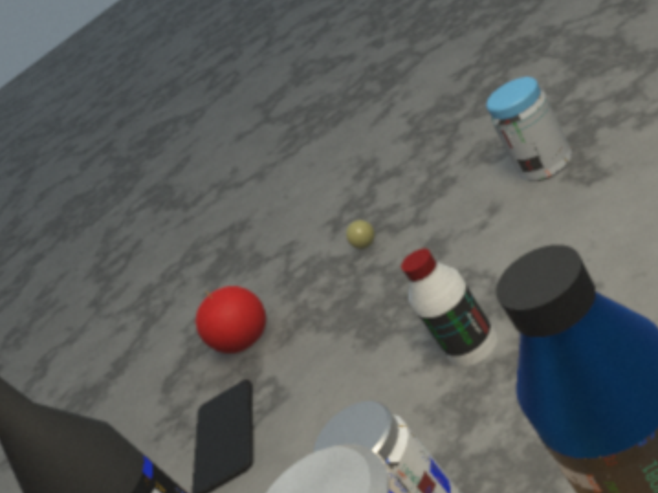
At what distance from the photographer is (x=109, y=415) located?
106.5 centimetres

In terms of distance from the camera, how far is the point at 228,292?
97.0 centimetres

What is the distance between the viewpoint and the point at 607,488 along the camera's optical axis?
0.262 m

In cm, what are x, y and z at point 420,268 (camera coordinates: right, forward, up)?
(8.0, 68.8, -1.9)

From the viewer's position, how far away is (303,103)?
5.390 ft

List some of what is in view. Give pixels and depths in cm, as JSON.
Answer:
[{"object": "bottle", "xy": [448, 308], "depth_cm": 69.6}, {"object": "phone", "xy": [224, 438], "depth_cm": 85.6}]

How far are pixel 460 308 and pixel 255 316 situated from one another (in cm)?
33.3

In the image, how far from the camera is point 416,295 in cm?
70.2

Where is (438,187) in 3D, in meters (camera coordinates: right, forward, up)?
(0.145, 1.041, 0.078)

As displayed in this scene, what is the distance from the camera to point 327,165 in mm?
1316

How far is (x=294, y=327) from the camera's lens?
3.191 ft

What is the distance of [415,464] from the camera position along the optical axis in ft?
1.758
